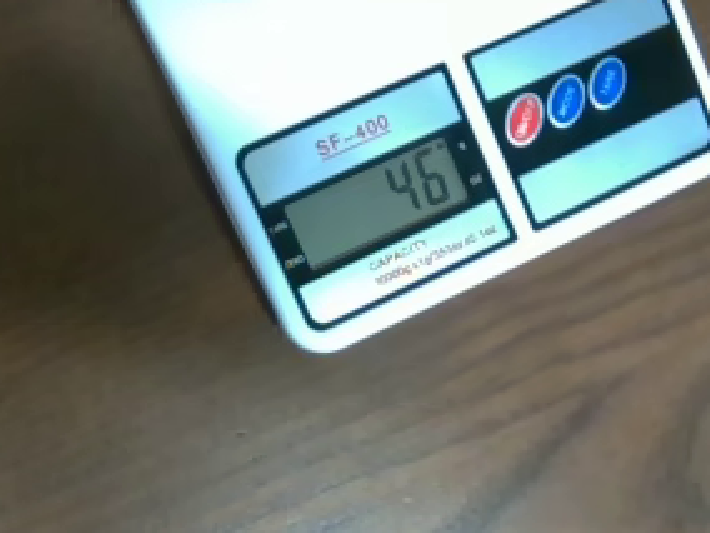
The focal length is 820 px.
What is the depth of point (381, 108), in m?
0.23
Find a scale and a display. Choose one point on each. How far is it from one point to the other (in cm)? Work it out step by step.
Scale: pixel (441, 76), depth ≈ 23.2 cm
Display: pixel (406, 186), depth ≈ 23.1 cm
Difference in the image plane ≈ 3.3 cm
Depth difference = 23.2 − 23.1 = 0.1 cm
Total distance = √(difference in the image plane² + depth difference²) = √(3.3² + 0.1²) = 3.3 cm
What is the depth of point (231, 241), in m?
0.24
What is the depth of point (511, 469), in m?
0.25
